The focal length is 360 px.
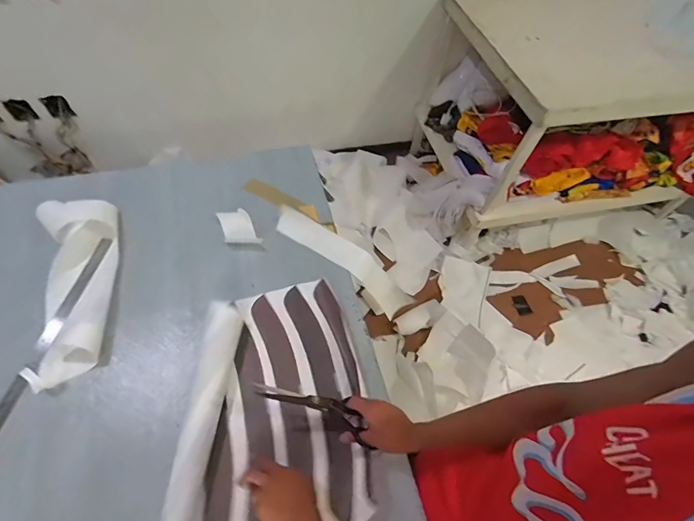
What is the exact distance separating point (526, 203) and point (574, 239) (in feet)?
1.647

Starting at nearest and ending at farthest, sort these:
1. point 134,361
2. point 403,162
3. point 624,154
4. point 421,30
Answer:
point 134,361, point 624,154, point 421,30, point 403,162

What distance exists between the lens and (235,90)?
5.872 feet

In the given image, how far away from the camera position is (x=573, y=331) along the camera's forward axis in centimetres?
155.5

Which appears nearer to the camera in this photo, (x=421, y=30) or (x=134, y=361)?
(x=134, y=361)

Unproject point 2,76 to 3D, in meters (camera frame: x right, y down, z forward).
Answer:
(-1.357, -0.726, 1.404)

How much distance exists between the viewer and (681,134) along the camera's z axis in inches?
55.52

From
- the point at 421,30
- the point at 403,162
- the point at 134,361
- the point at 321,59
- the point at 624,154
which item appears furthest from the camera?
the point at 403,162

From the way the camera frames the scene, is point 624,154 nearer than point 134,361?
No

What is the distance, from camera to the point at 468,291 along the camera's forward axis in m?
1.625

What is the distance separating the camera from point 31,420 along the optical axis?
658mm

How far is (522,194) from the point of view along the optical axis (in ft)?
4.882

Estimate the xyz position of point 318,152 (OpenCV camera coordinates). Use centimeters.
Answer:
(-15.4, -57.9, 190.7)

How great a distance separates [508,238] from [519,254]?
0.094m

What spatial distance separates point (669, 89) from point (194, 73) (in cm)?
186.6

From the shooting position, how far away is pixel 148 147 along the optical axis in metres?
1.871

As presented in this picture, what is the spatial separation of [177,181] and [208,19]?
3.168ft

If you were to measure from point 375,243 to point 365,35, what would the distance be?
0.963 m

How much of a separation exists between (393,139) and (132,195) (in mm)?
1473

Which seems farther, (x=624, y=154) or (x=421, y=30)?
(x=421, y=30)

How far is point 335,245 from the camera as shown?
87.5cm

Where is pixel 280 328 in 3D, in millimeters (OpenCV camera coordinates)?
(-145, 148, 777)

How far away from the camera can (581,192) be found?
151.5cm
